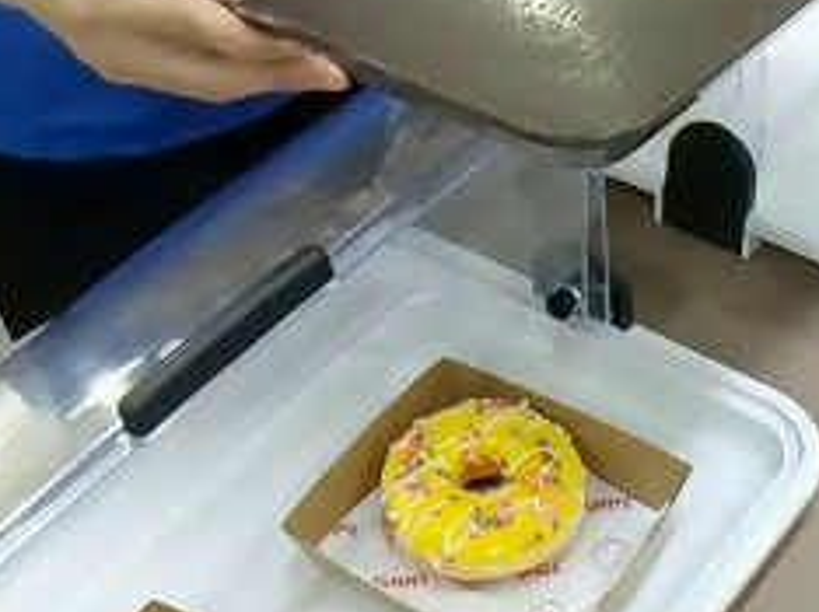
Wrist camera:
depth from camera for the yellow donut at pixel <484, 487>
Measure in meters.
0.578 meters.
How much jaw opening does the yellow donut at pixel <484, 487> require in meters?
0.092 meters.
